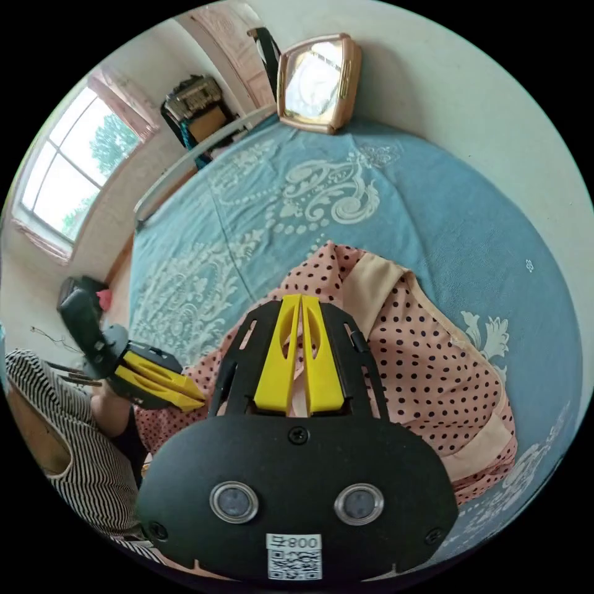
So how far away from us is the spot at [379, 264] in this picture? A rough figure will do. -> The camera is separated from the spot at [379, 264] by 7 in.
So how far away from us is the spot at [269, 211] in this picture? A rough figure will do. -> The camera is separated from the spot at [269, 211] by 11 in.
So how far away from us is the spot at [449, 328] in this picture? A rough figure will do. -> The camera is separated from the spot at [449, 328] by 6 in.
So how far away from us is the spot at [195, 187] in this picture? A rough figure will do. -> The camera is separated from the spot at [195, 187] by 18 in.
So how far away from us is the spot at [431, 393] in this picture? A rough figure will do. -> The camera is separated from the spot at [431, 393] by 5 in.
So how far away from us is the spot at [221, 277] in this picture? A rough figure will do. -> The camera is separated from the spot at [221, 277] by 11 in.
